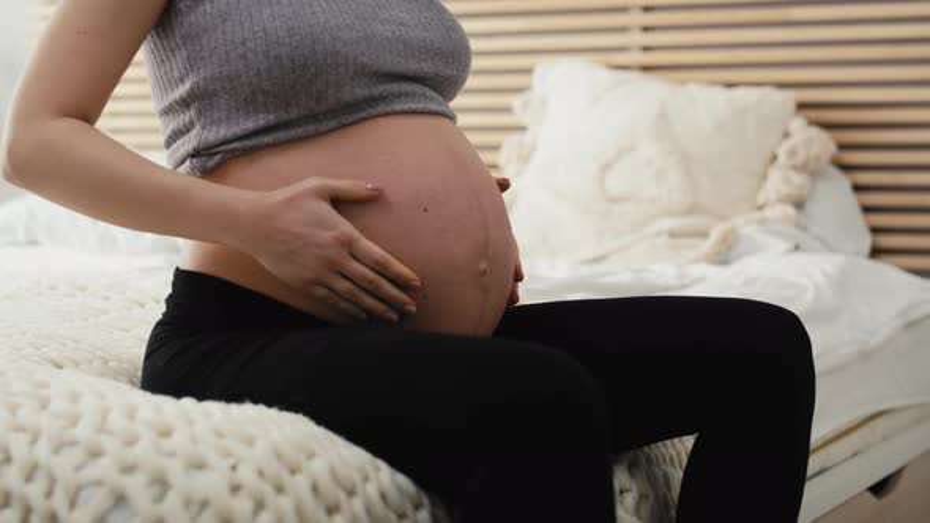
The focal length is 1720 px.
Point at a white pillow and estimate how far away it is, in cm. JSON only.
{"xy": [632, 155], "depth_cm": 255.7}
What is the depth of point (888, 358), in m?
1.93
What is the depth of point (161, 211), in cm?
114.2
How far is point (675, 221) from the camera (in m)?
2.46
